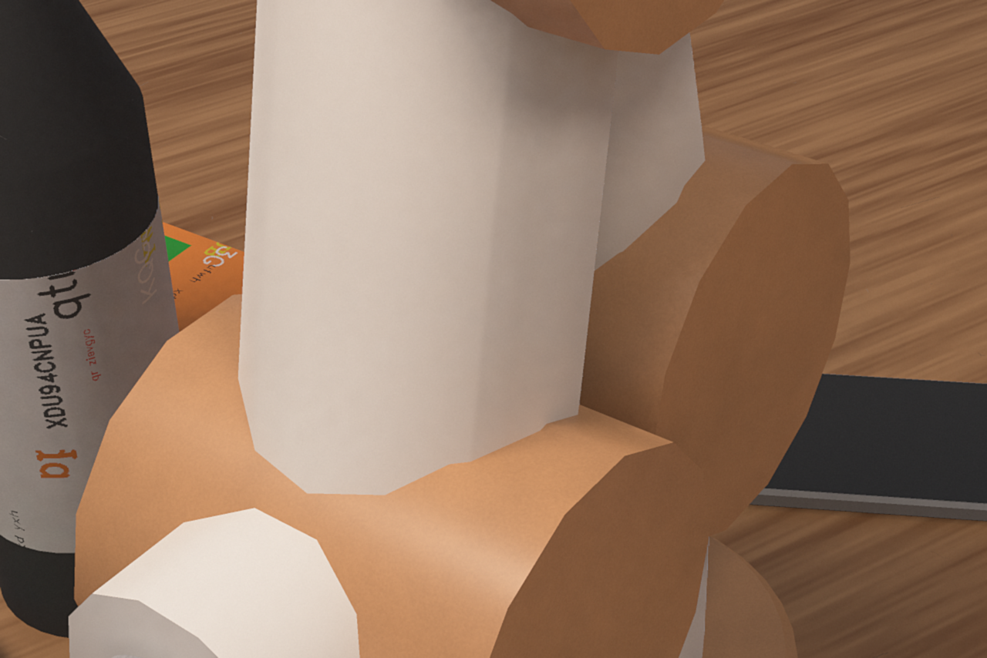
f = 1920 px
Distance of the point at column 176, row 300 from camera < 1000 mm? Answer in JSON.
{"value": true}

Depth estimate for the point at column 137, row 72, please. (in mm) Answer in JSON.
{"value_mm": 1007}

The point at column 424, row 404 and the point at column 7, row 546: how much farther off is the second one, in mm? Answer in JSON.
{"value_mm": 236}

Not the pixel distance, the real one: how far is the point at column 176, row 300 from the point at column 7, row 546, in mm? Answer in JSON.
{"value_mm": 115}

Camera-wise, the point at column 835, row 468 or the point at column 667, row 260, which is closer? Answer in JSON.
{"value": "point at column 667, row 260"}

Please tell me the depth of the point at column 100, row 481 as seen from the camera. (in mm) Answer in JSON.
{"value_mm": 453}

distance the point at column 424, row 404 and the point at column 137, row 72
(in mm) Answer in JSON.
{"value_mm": 634}

